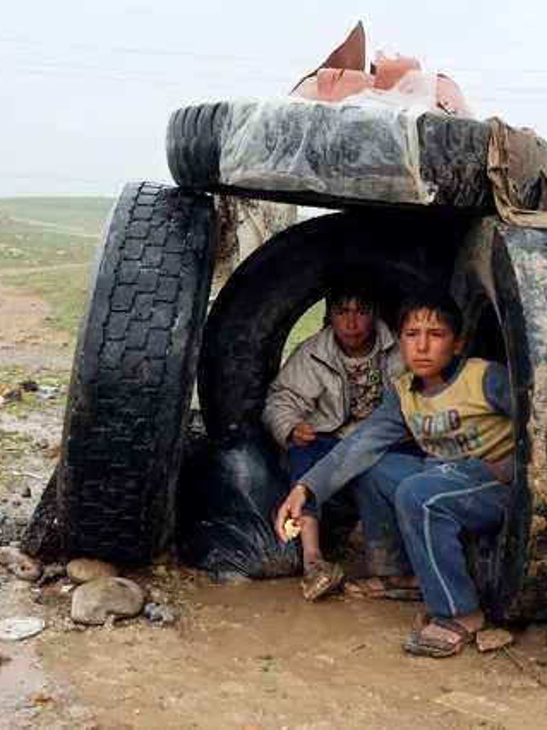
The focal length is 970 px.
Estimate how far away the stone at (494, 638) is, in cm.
326.4
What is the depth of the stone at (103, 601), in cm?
343.6
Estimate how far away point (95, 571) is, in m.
3.73
